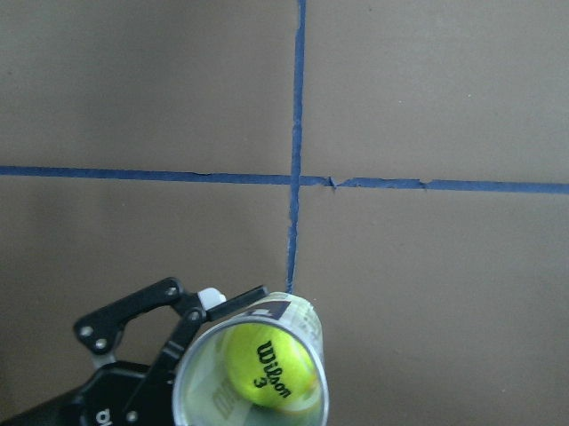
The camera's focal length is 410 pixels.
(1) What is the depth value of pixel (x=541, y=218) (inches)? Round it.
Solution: Estimated at 16 in.
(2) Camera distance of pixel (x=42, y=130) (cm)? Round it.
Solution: I'd estimate 45 cm.
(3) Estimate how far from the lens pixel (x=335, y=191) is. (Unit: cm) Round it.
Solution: The camera is 42 cm from pixel (x=335, y=191).
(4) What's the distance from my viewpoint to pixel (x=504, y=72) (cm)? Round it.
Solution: The depth is 42 cm.
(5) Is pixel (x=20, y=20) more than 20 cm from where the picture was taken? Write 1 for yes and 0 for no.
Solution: 1
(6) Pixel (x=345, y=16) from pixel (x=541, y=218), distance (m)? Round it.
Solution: Just about 0.29 m.
